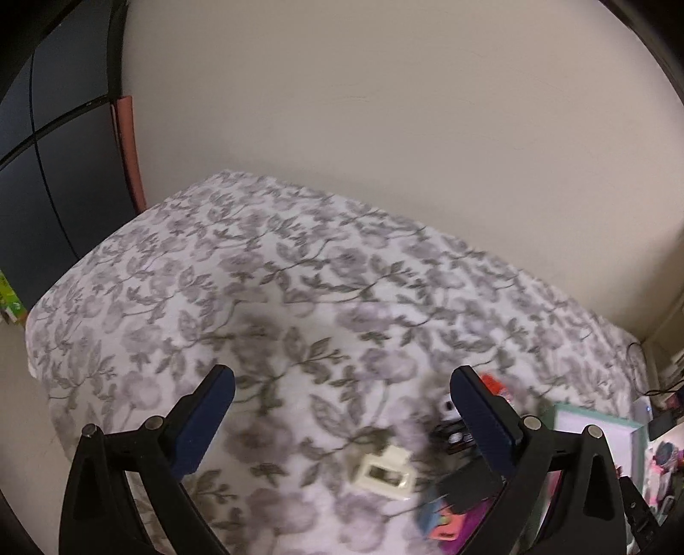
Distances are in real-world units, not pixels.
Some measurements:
1. What's the spatial distance between the spot at (271, 264) and the spot at (357, 170)?
approximately 30.4 cm
2. Give me the range from the camera to the spot at (380, 214).
approximately 51.9 cm
3. Depth-wise, the spot at (357, 170) or the spot at (196, 146): which comes first?
the spot at (357, 170)
4. Work out how far the spot at (223, 226) is from the camera's viewpoint.
approximately 45.4 cm
5. Camera-to-spot at (506, 181) range?
approximately 39.0 cm
